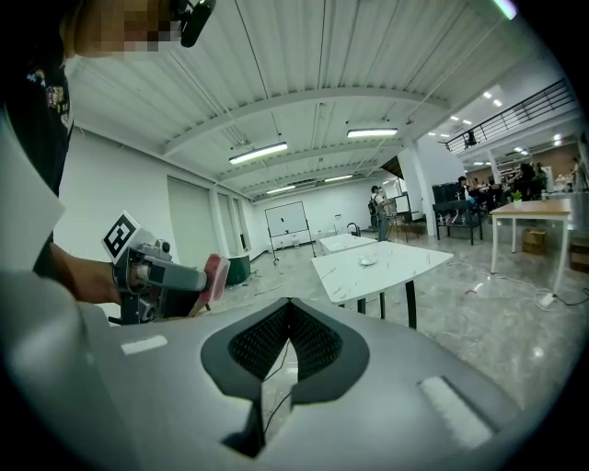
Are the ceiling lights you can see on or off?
On

Need to know if the point near (368, 261) is further from the camera than the point near (214, 280). Return a boolean.
true

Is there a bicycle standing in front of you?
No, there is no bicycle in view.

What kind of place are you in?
A large indoor hall or workspace

If I'm looking through this camera, how far away is the point at (231, 109), in feet?
about 5.1 ft

Can you estimate how far the point near (214, 280) is from the point near (368, 261), in feet?
about 2.8 ft

Camera-wise, the point at (323, 298) or the point at (214, 150), which is closer?
the point at (323, 298)

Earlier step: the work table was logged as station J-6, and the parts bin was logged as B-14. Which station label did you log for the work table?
J-6

